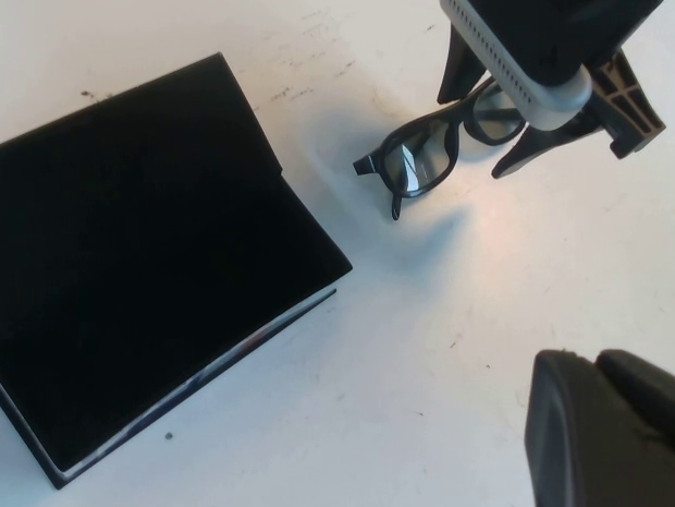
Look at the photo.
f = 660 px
dist the case at x=145, y=286 to the surface at x=297, y=479? I need it in millimeters. 118mm
What depth would a depth sensor at the camera report for the surface at x=624, y=125? I need it in millimeters. 298mm
Say the depth of the case at x=145, y=286. I need it in millimeters. 300mm
